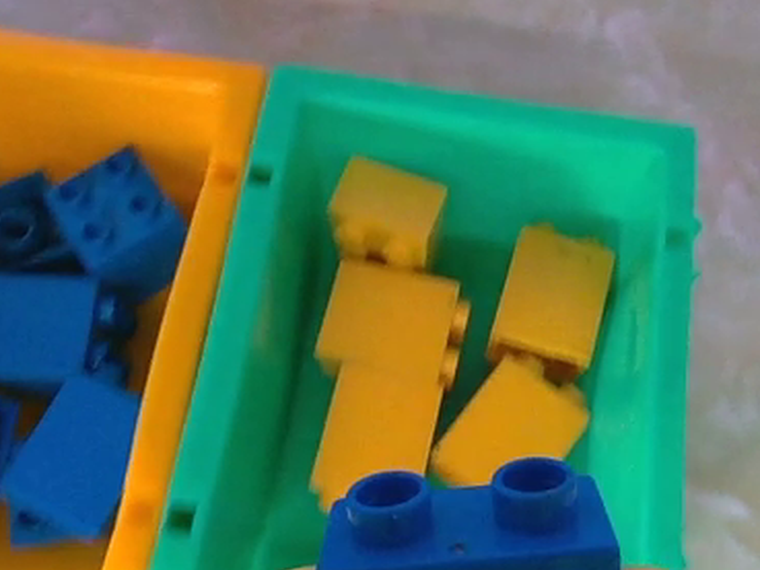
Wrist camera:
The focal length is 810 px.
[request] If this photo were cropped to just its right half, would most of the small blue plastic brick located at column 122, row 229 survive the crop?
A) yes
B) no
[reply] B)
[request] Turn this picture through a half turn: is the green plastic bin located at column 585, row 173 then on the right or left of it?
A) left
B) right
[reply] A)
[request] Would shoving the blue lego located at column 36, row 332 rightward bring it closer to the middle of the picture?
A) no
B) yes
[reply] B)
